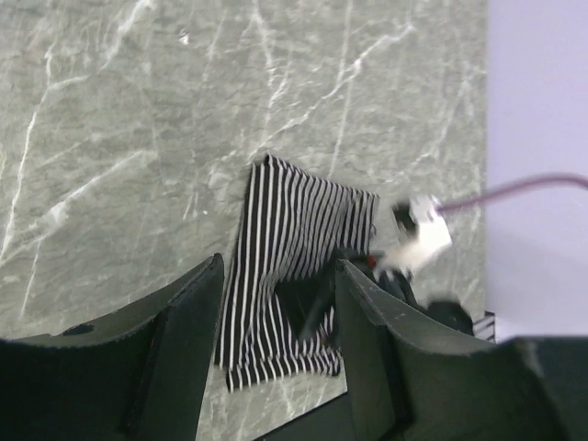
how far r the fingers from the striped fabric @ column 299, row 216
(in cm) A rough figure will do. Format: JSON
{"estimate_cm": 27}
